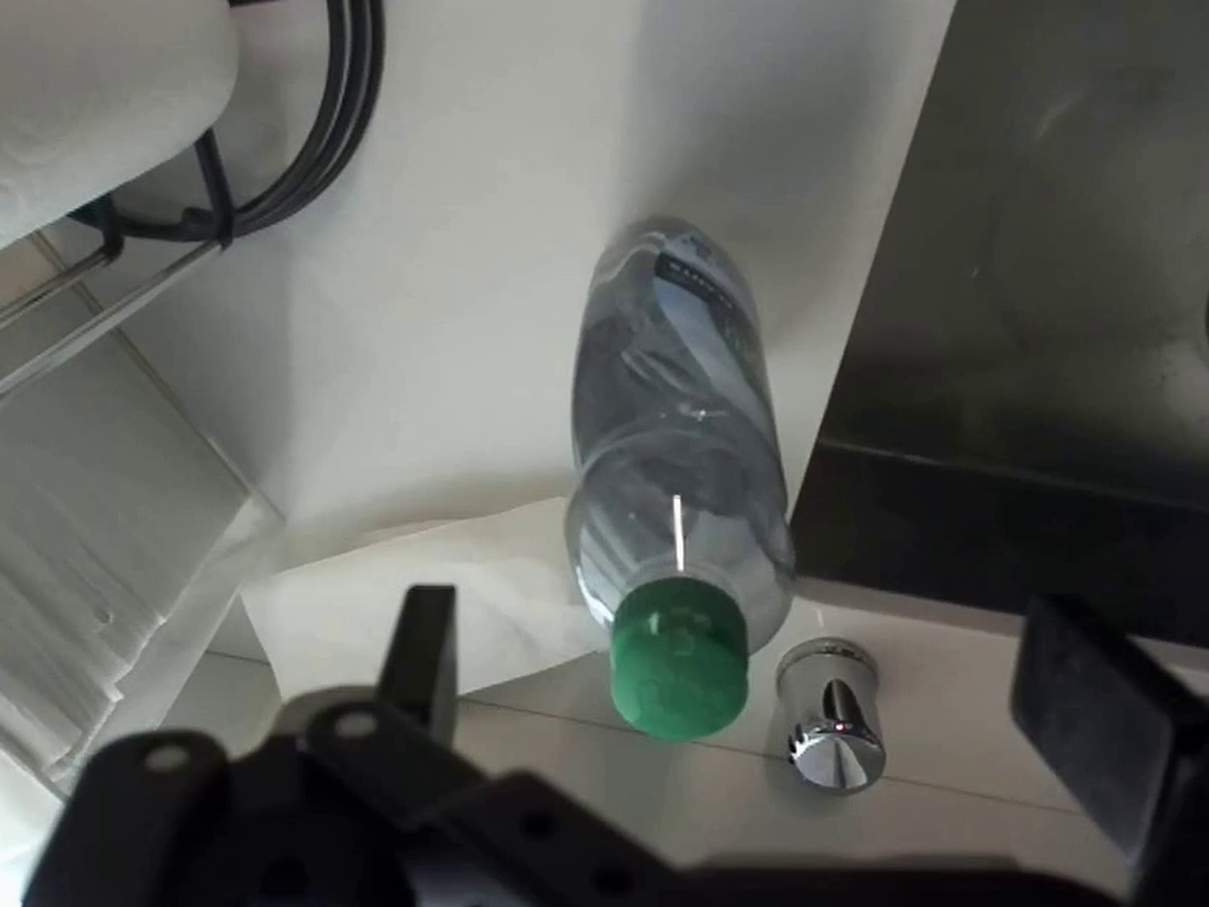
width of the green cap in scene - 2.7cm.
the green cap camera depth - 21.0cm.
the bottle z distance from camera - 23.8cm.
